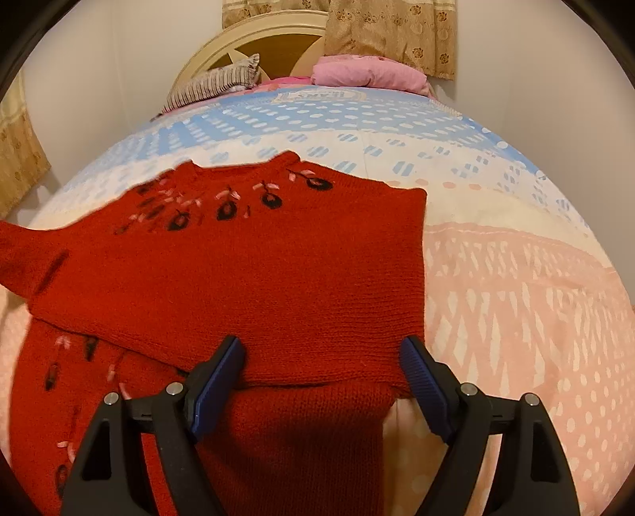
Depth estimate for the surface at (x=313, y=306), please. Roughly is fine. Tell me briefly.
About 133 millimeters from the camera.
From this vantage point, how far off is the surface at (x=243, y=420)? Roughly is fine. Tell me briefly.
Roughly 89 millimeters.
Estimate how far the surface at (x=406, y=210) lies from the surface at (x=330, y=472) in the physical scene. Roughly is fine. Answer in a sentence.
It comes to 184 millimeters.
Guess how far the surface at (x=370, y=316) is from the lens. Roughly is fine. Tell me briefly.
Approximately 127 millimeters.
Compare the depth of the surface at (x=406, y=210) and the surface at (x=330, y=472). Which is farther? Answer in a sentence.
That would be the surface at (x=406, y=210).
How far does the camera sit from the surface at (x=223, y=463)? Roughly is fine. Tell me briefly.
80 millimeters.
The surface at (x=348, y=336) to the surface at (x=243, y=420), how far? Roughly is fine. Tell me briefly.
About 65 millimeters, straight-line.
